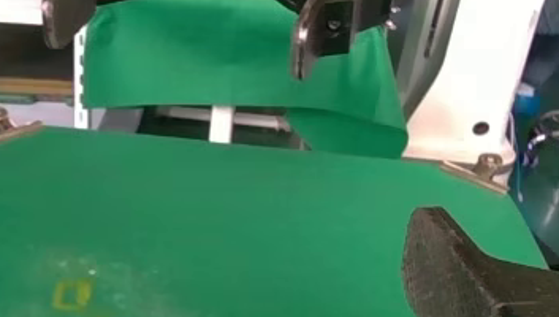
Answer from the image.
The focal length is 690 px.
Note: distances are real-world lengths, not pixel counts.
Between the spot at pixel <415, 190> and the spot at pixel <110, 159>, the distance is 0.329 m.
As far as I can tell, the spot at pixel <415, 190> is 0.778 m from the camera.
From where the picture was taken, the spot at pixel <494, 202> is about 0.784 m away.
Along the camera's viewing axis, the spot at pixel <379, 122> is 1.335 m out.
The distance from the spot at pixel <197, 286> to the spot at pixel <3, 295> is 0.163 m.
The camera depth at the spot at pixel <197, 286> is 0.587 m.
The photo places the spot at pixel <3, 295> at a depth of 0.531 m.
